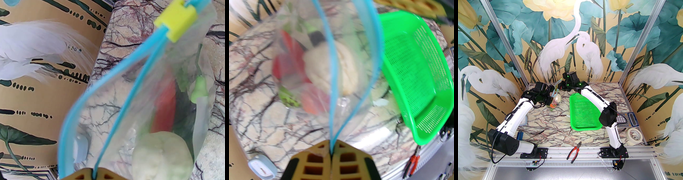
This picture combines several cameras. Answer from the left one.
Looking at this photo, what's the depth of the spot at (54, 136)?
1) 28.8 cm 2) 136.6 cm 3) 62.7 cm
3)
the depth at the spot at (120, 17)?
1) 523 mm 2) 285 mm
1)
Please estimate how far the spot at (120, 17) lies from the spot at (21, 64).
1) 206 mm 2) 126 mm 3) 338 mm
3)
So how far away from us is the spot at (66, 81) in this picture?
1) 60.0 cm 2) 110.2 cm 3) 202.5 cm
1)
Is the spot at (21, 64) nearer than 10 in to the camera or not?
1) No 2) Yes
1)
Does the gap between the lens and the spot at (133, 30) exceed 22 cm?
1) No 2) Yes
2)
